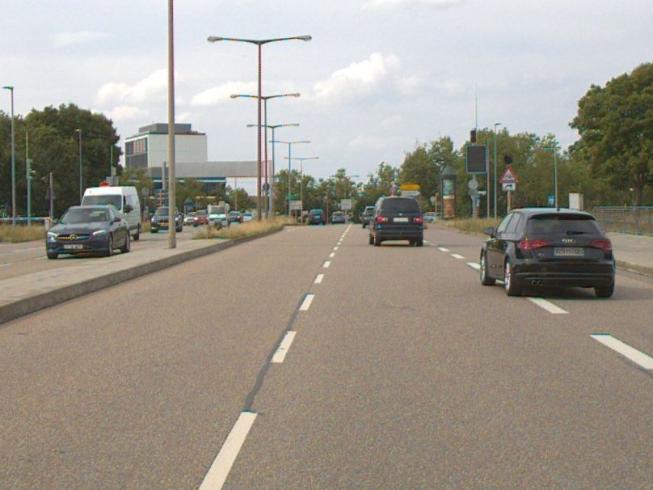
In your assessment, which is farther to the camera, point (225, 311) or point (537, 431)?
point (225, 311)

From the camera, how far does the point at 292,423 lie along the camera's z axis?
29.6 ft

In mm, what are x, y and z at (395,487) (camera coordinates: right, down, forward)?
(368, 1222, 6946)

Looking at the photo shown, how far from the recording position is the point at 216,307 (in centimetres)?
1878

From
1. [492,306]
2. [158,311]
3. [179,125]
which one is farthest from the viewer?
[179,125]

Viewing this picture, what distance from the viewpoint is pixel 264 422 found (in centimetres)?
891

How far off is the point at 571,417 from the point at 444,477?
240 cm

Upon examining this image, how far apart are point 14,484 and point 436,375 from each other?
17.0ft

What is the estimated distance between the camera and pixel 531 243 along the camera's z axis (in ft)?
67.6

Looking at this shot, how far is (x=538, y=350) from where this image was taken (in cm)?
1354

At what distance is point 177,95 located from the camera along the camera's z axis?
3617cm

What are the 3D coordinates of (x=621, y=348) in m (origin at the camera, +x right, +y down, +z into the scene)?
(3.13, 1.04, 13.85)

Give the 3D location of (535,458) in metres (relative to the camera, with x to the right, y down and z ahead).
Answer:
(1.24, 1.20, 7.75)

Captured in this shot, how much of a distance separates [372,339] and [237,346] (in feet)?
5.87

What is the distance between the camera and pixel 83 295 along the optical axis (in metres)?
20.3

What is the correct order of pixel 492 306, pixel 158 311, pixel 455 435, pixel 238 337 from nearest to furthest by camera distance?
pixel 455 435 → pixel 238 337 → pixel 158 311 → pixel 492 306

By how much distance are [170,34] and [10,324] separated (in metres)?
21.4

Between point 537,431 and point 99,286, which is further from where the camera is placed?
point 99,286

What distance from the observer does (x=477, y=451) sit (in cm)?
796

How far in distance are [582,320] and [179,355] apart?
247 inches

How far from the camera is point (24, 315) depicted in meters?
16.8

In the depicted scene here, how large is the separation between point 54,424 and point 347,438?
198 centimetres

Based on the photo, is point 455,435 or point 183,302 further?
point 183,302
